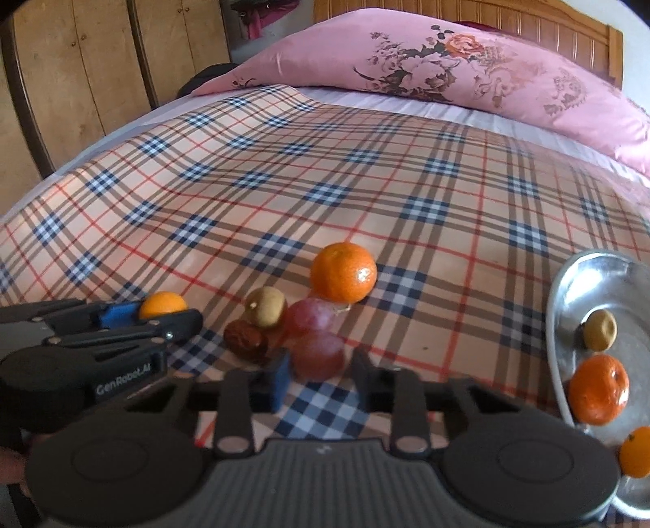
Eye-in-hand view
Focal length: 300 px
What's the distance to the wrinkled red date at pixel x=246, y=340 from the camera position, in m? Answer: That's 0.17 m.
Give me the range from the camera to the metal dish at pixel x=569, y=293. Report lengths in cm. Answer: 16 cm, roughly.
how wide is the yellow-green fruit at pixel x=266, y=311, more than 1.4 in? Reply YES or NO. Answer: NO
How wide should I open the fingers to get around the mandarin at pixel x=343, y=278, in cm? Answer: Just about 4 cm.
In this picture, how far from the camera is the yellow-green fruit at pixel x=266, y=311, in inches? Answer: It's 7 in away.
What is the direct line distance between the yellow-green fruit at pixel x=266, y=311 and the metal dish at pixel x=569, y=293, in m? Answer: About 0.20 m.
